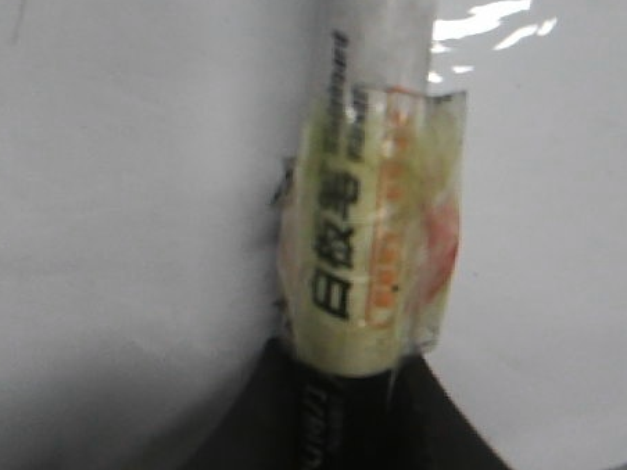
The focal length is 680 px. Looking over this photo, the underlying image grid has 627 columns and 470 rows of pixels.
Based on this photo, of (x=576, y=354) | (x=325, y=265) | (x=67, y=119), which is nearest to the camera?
(x=325, y=265)

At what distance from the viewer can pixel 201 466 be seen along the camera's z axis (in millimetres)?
79

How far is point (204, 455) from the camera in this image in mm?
81

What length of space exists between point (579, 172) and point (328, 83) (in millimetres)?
64

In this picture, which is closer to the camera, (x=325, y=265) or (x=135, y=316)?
(x=325, y=265)

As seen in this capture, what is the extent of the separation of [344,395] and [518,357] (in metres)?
0.056

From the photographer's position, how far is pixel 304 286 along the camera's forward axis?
10.0 centimetres

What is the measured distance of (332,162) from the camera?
92 mm

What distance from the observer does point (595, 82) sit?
0.408ft

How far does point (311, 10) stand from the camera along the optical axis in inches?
4.51

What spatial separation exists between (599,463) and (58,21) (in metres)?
0.141

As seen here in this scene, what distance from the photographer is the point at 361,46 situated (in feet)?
0.284

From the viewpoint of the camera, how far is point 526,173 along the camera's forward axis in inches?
5.06

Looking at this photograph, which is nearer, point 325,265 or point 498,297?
point 325,265

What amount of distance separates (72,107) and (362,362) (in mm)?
65

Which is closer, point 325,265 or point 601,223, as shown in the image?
point 325,265

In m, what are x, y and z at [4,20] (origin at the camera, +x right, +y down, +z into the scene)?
(-0.050, -0.035, 0.114)

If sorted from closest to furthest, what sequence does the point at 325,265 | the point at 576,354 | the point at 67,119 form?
the point at 325,265 < the point at 67,119 < the point at 576,354

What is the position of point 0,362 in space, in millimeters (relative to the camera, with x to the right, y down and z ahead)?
(-58, 23, 132)

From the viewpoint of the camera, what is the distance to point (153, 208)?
124 mm

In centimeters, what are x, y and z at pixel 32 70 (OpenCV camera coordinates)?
(-4.7, -2.8, 11.6)

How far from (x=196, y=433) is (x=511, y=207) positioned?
0.249 feet
